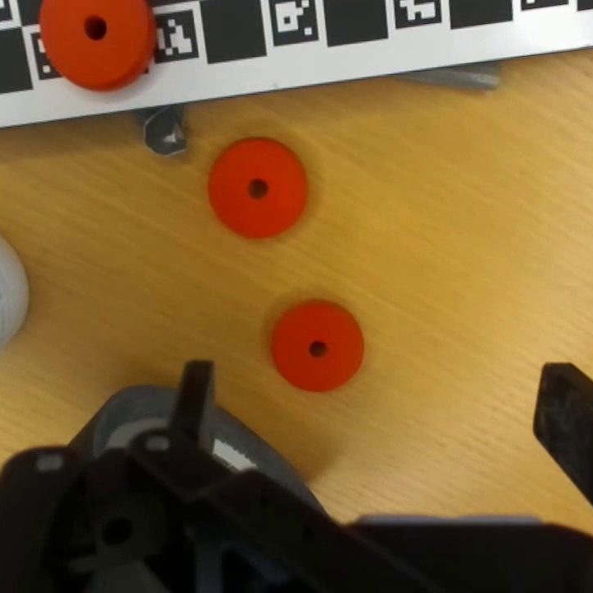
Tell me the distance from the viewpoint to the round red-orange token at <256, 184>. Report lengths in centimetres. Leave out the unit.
22.4

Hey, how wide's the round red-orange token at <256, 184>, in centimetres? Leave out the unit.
3.6

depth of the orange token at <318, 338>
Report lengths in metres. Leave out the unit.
0.238

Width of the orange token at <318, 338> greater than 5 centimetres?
no

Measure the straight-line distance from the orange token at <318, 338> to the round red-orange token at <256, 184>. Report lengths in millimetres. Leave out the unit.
65

